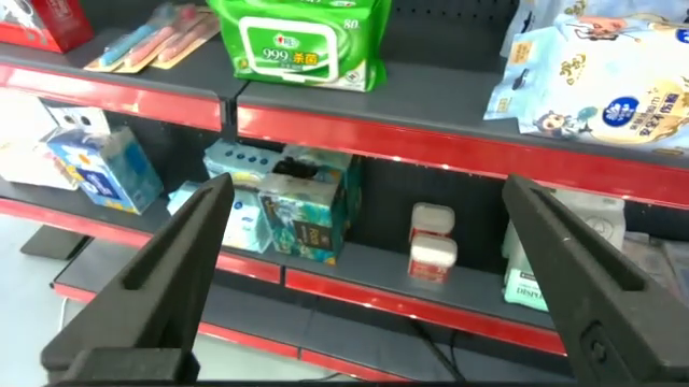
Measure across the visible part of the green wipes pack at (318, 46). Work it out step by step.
Real span ~ 18.8 cm
Edge pixels: (224, 46), (380, 46)
Span in pixels = 380 - 224 = 156 px
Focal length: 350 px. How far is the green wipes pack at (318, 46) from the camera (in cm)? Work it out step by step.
Depth = focal length * real span / span in pixels = 350 * 18.8 / 156 = 42.2 cm
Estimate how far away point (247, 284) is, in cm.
102.5
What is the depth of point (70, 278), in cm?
105.8
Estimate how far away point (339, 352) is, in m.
0.920
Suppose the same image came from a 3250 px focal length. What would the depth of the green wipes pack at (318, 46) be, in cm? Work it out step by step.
Depth = focal length * real span / span in pixels = 3250 * 18.8 / 156 = 391.7 cm
